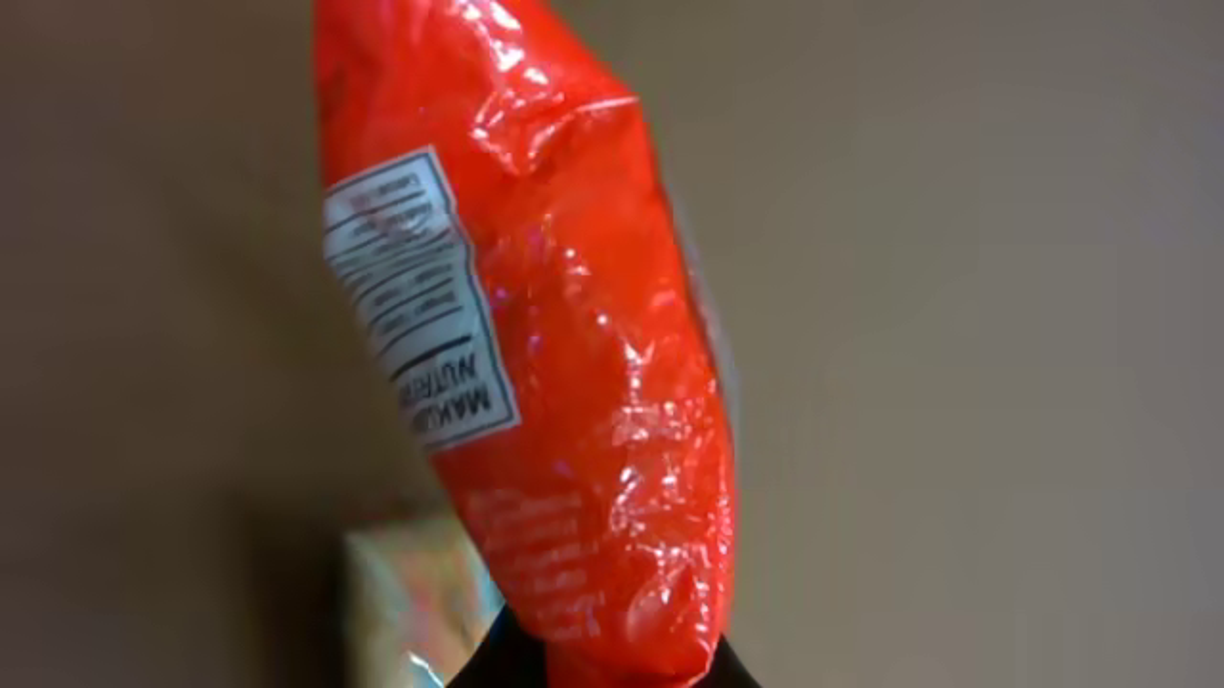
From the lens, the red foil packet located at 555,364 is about 2.4 in away.
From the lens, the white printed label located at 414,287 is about 2.5 in away.
